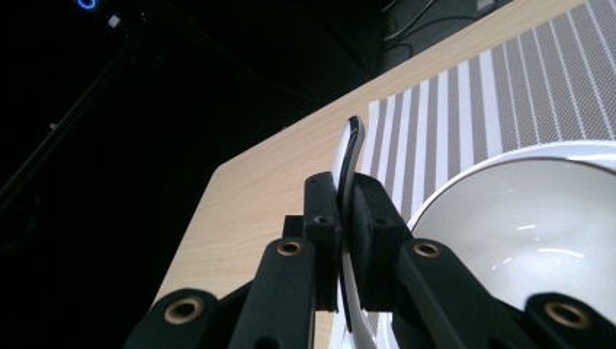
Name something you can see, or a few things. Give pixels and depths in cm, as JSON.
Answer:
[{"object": "handle", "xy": [346, 154], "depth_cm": 9.9}]

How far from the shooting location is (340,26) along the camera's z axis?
1492mm

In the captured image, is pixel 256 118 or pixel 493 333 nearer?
pixel 493 333

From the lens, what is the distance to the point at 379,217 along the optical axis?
0.077 meters

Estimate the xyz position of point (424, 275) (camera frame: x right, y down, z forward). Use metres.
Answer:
(0.023, 0.019, 0.060)

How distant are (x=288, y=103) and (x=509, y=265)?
1598mm

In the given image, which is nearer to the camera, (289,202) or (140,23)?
(289,202)

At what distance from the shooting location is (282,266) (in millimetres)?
64

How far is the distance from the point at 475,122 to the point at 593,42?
0.098 m

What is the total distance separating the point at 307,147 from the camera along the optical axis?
49.7cm

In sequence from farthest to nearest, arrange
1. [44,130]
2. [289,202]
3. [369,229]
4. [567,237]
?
[44,130]
[289,202]
[567,237]
[369,229]

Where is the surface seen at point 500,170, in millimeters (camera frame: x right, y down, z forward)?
(105, -2, 170)

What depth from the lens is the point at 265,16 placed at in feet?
4.467

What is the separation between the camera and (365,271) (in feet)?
0.251

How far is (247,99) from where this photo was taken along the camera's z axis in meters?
1.590

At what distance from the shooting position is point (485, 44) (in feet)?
1.078

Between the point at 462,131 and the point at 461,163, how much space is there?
0.036 metres

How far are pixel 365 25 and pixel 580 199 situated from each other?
174.7cm
